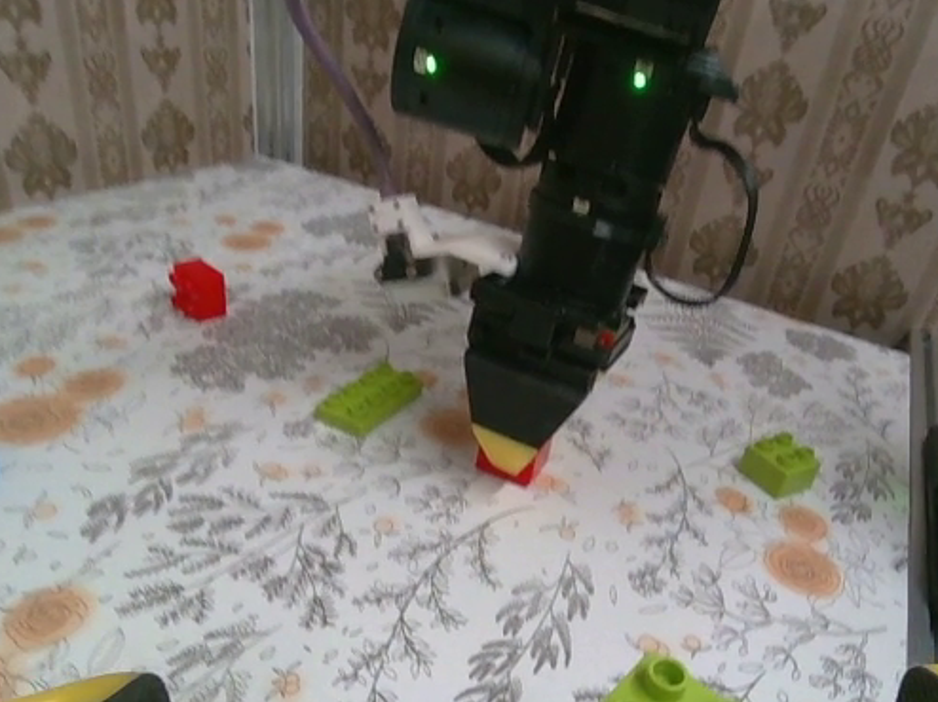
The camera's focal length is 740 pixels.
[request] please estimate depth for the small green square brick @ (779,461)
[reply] Approximately 41.8 cm.
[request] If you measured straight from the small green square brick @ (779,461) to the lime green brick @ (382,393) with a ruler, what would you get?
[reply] Approximately 23.0 cm.
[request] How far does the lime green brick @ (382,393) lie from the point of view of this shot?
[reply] Approximately 43.1 cm.
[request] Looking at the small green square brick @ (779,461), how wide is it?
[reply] Approximately 4.0 cm.
